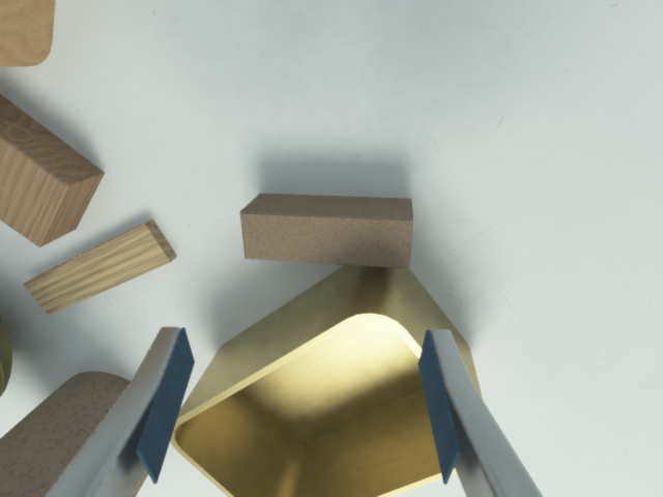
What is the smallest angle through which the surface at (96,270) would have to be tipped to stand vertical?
90°
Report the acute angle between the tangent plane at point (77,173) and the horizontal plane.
90°
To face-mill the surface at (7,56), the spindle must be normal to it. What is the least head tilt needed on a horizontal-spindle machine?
0°
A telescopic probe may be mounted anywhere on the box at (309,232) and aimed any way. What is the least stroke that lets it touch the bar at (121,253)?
5 cm
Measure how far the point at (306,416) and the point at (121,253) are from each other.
15 cm
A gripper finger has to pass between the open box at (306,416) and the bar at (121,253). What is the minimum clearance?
6 cm
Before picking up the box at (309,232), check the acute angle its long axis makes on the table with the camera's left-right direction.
1°
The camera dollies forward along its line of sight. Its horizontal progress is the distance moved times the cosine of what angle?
64°
